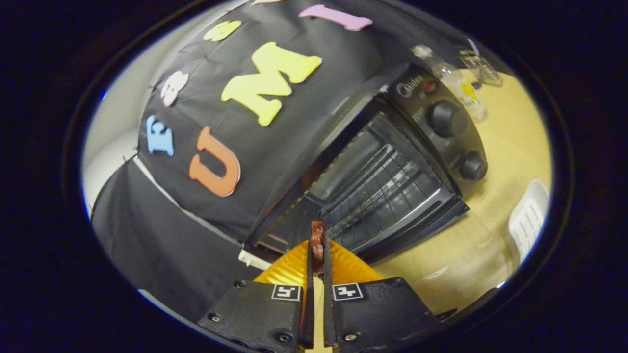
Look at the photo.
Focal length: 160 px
### which of point (x=214, y=110) and point (x=199, y=192) does the camera see from farther away
Looks like point (x=199, y=192).

### Based on this photo, what's the distance between point (x=285, y=139) and point (x=254, y=123)?
Roughly 140 millimetres in a straight line.

### Depth estimate for point (x=254, y=153), please.
566 millimetres from the camera.

### Give me the range from the camera to point (x=234, y=110).
Around 493 millimetres.

### What is the depth value of point (x=254, y=123)?
It's roughly 513 millimetres from the lens.

### Please report the distance between the lens and point (x=245, y=118).
Depth: 507 millimetres.

